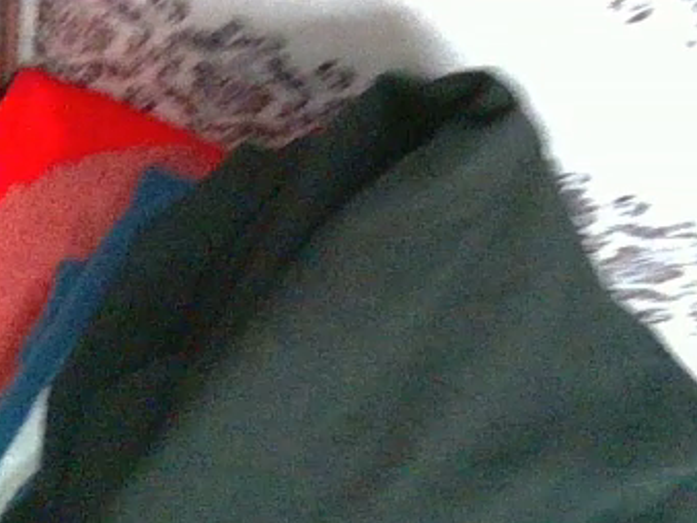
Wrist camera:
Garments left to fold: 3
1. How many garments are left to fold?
3 garments
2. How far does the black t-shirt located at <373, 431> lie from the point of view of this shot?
20.4 cm
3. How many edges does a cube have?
12 edges
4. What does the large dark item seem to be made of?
Soft woven or knitted fabric
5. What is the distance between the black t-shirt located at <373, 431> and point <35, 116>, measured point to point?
17.4 cm
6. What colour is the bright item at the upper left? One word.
Red
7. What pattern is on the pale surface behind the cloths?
It has clusters of dark, greyish-purple blotches on a white background.
